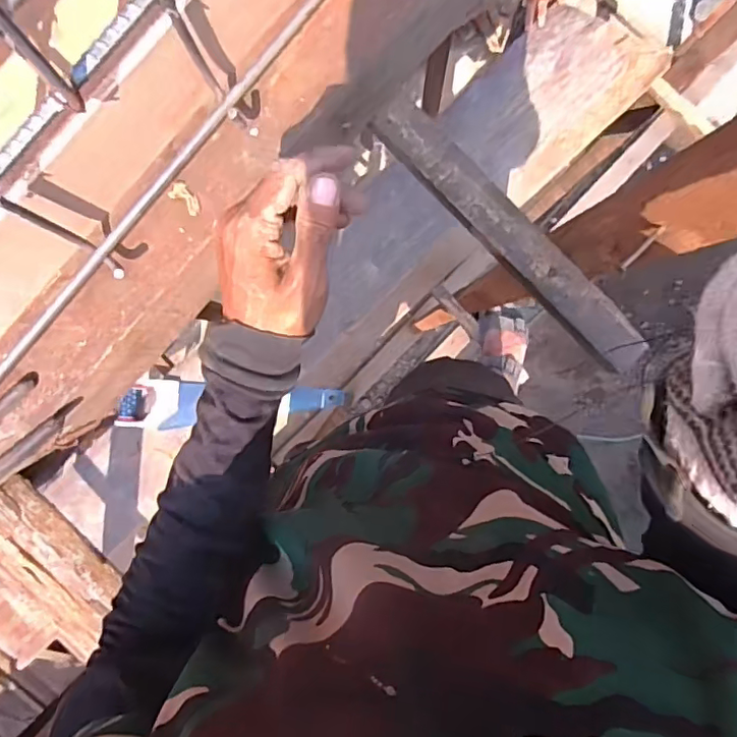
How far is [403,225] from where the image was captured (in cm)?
131.6

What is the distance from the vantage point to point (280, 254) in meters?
0.317

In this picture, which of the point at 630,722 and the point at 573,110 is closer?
the point at 630,722

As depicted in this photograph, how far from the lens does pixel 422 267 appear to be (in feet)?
4.465

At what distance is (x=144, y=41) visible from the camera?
0.387 m

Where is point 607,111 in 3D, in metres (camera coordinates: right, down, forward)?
(0.534, -0.575, 1.297)

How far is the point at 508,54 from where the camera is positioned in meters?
1.324

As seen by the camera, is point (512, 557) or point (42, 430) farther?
point (42, 430)

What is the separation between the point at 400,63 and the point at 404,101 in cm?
4.7

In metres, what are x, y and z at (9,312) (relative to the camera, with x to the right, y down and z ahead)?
(-0.299, -0.047, 0.470)

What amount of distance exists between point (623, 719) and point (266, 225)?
0.872 ft

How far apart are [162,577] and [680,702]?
28.5cm

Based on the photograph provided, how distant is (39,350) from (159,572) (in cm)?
26.9

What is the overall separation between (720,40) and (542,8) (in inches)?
14.55

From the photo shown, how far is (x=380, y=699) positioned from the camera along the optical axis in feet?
0.667

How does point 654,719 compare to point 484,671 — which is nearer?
point 654,719

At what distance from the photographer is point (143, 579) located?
0.351 metres

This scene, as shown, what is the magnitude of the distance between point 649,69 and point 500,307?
2.023ft

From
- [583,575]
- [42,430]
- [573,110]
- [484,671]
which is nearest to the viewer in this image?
[484,671]

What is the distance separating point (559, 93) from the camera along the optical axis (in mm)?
1282

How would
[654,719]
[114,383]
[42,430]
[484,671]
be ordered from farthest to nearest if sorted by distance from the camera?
[114,383]
[42,430]
[484,671]
[654,719]

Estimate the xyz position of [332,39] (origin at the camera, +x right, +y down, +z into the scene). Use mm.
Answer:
(-31, -277, 486)

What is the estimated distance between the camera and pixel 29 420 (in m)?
0.503
